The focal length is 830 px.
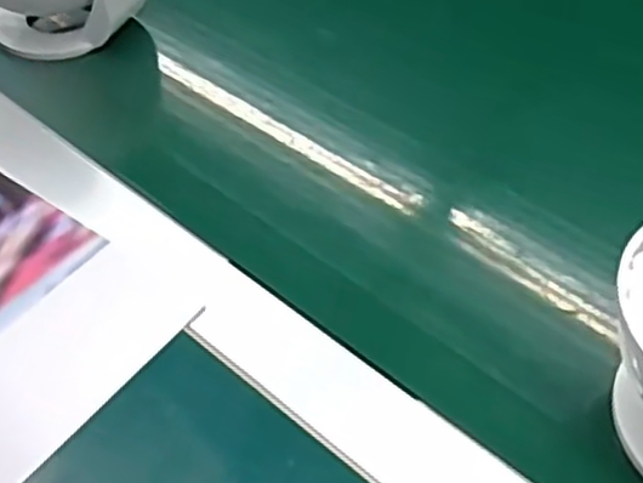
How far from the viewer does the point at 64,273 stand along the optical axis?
0.40 metres

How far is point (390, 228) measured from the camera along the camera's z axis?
427mm

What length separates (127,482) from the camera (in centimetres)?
33.4

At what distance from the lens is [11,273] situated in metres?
0.40

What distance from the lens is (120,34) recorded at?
0.53m

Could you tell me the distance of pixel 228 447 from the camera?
34.5cm

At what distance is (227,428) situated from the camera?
35.0cm

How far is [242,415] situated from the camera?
354 millimetres
